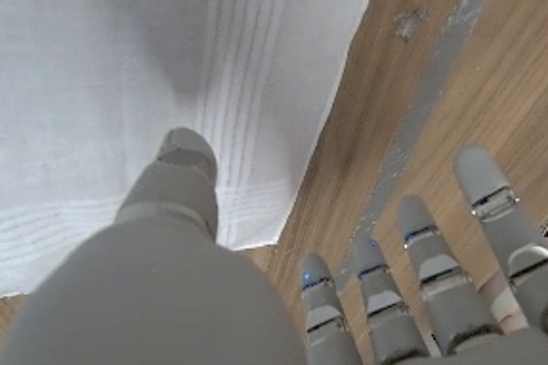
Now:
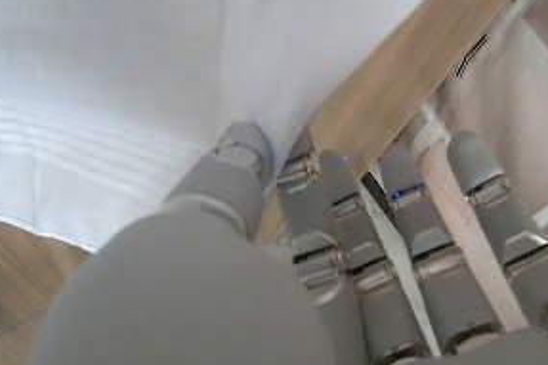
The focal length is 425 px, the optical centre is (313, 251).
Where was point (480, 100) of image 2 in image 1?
out of view
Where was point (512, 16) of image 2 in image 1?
out of view
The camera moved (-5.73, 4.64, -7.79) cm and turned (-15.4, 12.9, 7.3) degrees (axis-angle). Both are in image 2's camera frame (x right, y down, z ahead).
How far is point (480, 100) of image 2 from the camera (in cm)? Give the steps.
In image 1: out of view, so can't triangulate
Depth ≈ 58.3 cm
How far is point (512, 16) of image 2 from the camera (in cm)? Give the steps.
In image 1: out of view, so can't triangulate
Depth ≈ 50.1 cm
